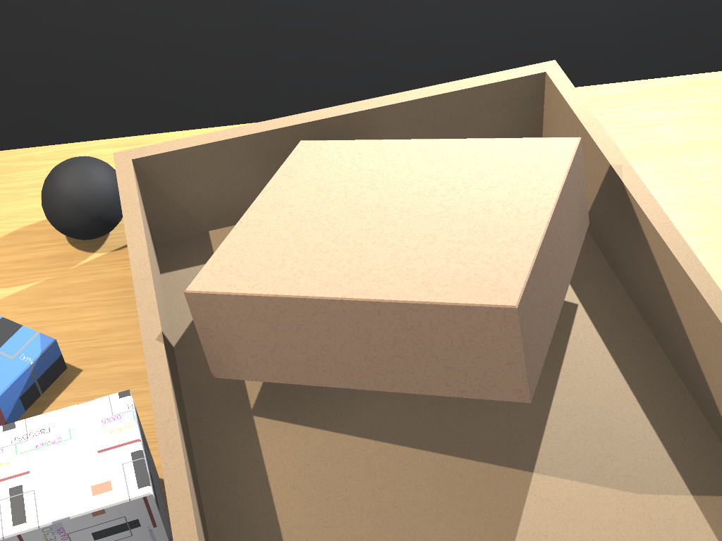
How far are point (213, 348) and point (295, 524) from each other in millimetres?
105

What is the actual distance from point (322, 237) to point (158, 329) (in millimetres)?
101

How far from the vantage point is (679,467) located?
0.588 m

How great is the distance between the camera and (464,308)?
1.736 feet

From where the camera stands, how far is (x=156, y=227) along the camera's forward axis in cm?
74.1

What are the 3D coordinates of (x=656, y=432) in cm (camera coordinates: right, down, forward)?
(16.2, 8.9, 60.6)

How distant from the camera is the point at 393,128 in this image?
73.7cm

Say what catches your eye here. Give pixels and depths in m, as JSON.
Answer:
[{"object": "box", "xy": [399, 268], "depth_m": 0.565}]

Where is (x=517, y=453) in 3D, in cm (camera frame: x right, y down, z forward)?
(8.6, 10.0, 60.3)

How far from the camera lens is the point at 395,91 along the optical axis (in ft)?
3.694

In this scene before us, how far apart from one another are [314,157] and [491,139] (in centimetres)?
11.0

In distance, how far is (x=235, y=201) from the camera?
0.744 metres

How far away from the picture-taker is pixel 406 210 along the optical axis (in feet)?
2.006

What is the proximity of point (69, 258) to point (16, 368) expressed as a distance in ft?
0.412

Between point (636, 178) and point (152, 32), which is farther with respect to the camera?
point (152, 32)

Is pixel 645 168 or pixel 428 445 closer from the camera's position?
pixel 428 445

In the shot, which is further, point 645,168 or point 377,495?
point 645,168

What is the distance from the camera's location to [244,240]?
0.619 meters
